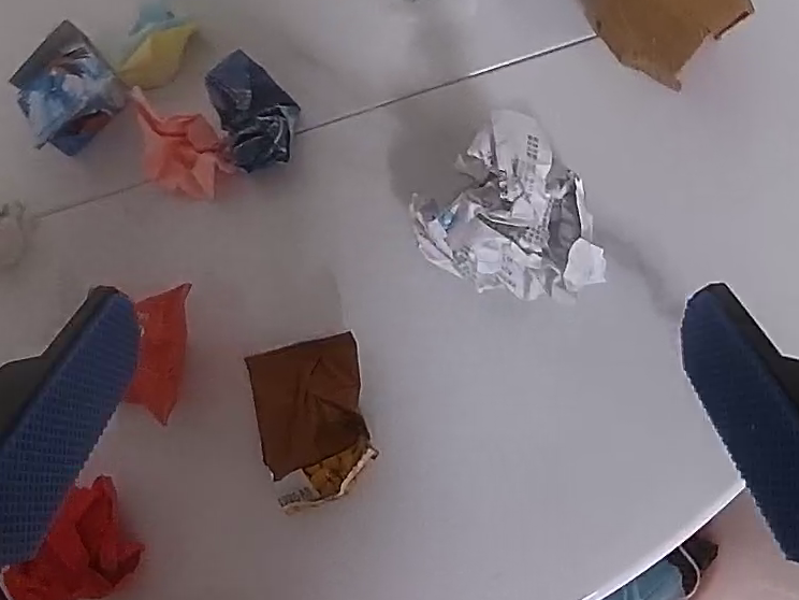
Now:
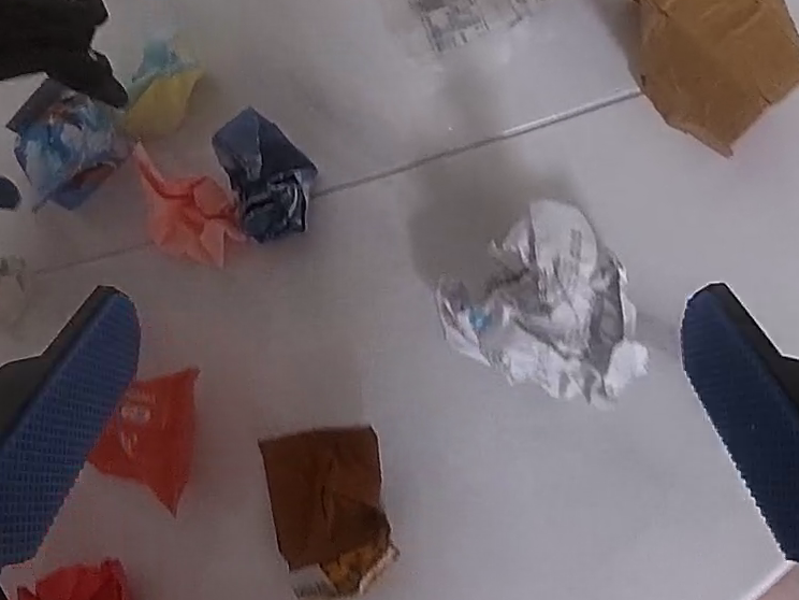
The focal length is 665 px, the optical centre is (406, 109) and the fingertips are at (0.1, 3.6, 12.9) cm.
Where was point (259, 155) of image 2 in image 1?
[249, 89]
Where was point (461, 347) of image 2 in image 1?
[433, 258]
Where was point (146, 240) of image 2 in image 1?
[142, 178]
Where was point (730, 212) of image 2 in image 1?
[679, 139]
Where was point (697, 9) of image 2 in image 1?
out of view
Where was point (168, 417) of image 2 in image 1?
[160, 334]
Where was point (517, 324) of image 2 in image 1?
[480, 219]
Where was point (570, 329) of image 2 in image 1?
[530, 225]
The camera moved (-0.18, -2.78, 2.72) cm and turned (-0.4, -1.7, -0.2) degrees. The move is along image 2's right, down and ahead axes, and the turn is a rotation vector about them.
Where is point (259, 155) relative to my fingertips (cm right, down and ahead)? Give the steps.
Same point in image 1: (249, 89)
Lens distortion: small
Without the rotation = (249, 89) rotated by (0.4, 1.7, 0.2) degrees = (270, 84)
Shift in y = 84 - 155 = -71 px
Pixels from centre = 84 - 109 = -25 px
Depth = (focal length · move down - pixels from centre · move ahead) / shift = (665 · (-2.78) - (-25) · 2.72) / (-71) = (-1848.7 - (-68)) / (-71) = -1780.7 / (-71) = 25.1 cm
Right of the camera ≈ -5.7 cm
Down from the camera ≈ 1.8 cm
Offset = (right, down, depth) - fingertips = (-5.7, 1.8, 25.1) - (0.1, 3.6, 12.9) = (-5.8, -1.8, 12.2) cm
Is that point where the fingertips would close? no
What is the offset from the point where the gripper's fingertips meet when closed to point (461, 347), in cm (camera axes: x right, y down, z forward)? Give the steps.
Same point in image 1: (433, 258)
Lens distortion: too large to triangulate
Depth ≈ 21.9 cm
Right of the camera ≈ 1.9 cm
Down from the camera ≈ 8.2 cm
Offset = (right, down, depth) - fingertips = (1.9, 8.2, 21.9) - (0.1, 3.6, 12.9) = (1.8, 4.6, 9.0) cm
Is that point where the fingertips would close? no
